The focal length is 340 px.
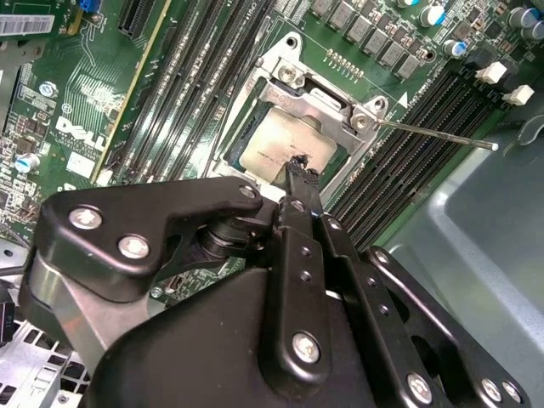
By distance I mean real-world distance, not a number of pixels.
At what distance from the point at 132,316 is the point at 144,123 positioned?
0.13 m

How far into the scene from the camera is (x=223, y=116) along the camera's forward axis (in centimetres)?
16.9

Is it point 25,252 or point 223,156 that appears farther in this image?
point 25,252

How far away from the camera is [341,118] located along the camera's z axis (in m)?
0.17

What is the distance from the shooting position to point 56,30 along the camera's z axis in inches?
5.34

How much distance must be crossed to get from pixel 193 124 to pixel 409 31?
0.383 feet

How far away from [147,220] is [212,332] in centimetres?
3.0

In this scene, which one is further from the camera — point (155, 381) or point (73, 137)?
point (73, 137)

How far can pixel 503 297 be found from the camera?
0.463 ft

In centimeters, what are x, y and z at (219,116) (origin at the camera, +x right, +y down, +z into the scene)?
(-2.7, -4.5, 17.7)

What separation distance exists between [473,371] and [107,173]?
0.17 m

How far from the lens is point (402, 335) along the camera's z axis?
0.08 m

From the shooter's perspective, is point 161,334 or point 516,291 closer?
point 161,334

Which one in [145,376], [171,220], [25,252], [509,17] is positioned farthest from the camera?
[25,252]

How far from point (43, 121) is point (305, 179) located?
0.14m

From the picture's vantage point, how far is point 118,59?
164 millimetres

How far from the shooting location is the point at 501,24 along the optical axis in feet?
0.53

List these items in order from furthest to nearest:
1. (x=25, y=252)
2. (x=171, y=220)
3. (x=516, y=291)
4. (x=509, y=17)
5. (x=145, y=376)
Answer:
1. (x=25, y=252)
2. (x=509, y=17)
3. (x=516, y=291)
4. (x=171, y=220)
5. (x=145, y=376)

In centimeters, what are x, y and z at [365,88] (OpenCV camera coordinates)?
(4.9, -5.9, 17.4)

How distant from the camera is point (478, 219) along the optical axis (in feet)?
0.57

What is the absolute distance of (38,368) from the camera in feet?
0.73

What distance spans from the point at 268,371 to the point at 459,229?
0.16 metres

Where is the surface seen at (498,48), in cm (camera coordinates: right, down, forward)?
(11.4, -7.7, 16.7)
